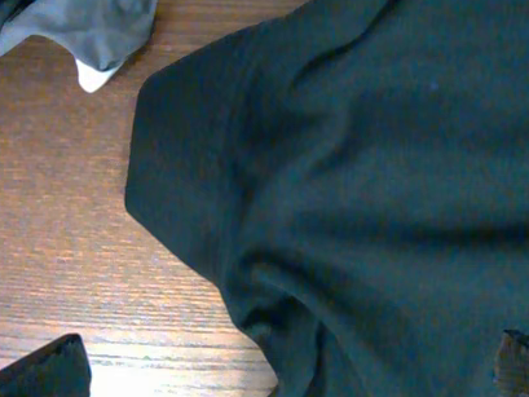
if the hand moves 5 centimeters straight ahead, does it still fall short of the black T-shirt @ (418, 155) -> Yes.
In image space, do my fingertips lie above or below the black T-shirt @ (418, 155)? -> Below.
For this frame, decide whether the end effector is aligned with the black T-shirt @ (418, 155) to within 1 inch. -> No.
